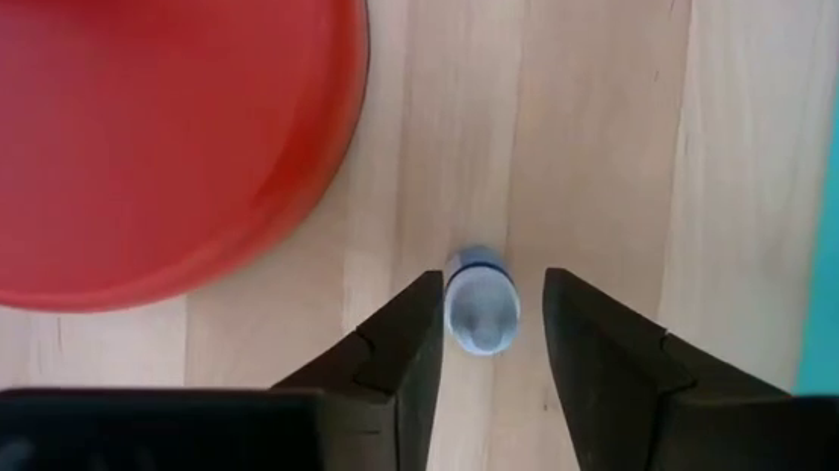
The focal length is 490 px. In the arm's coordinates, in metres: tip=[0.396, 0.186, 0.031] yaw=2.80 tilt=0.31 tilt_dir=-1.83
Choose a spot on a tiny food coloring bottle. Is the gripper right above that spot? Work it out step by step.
Tiny food coloring bottle: at (482, 306)
Going straight down, the gripper lands at: (497, 286)
Error right in the picture ≈ -0.004 m
Error up in the picture ≈ -0.004 m
Picture right, in the arm's axes = (cos(yaw), sin(yaw)) = (cos(2.80), sin(2.80)) = (-0.942, 0.335)
Picture up, in the arm's axes = (-sin(yaw), cos(yaw)) = (-0.335, -0.942)
Move = error right × picture right + error up × picture up = -0.004 × (-0.942, 0.335) + (-0.004) × (-0.335, -0.942) = (0.005, 0.002) m
Goal = tip + move = (0.396, 0.186) + (0.005, 0.002) = (0.401, 0.188) m
Distance to move = √(0.005² + 0.002²) = 0.005 m
Lined up (within 0.02 m)? 0.005 < 0.02, so yes
